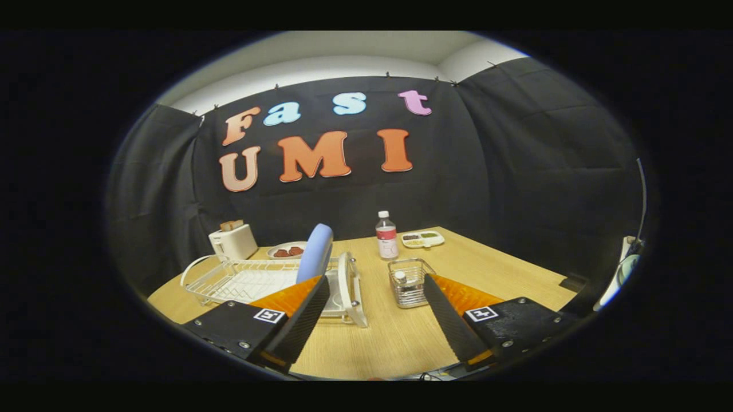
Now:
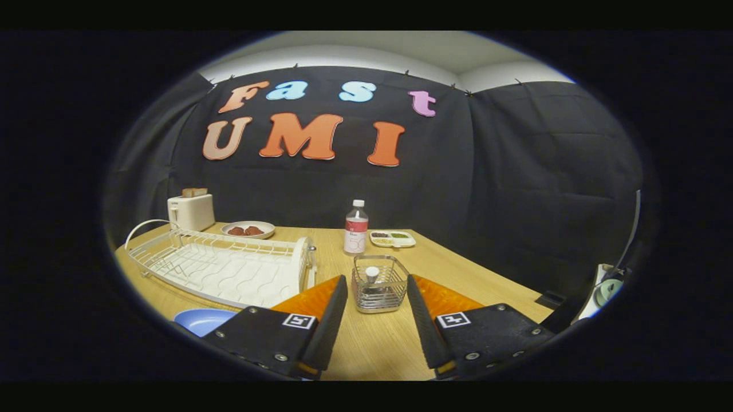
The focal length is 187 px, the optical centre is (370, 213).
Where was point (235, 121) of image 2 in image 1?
[244, 152]
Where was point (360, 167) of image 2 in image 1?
[378, 176]
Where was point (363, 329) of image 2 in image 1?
[403, 321]
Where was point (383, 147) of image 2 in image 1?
[394, 154]
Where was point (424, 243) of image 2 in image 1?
[453, 239]
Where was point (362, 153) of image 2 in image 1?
[375, 162]
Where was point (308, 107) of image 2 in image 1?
[309, 128]
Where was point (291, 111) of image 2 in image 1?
[295, 134]
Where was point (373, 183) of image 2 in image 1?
[394, 190]
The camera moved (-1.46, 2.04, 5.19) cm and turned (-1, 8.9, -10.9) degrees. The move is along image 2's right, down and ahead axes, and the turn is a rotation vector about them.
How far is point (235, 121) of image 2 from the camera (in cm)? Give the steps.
In image 1: (244, 152)
Lens distortion: too large to triangulate
Depth by eye ≈ 62.3 cm
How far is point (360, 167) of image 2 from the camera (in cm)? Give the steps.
In image 1: (378, 176)
Lens distortion: too large to triangulate
Depth by eye ≈ 79.9 cm
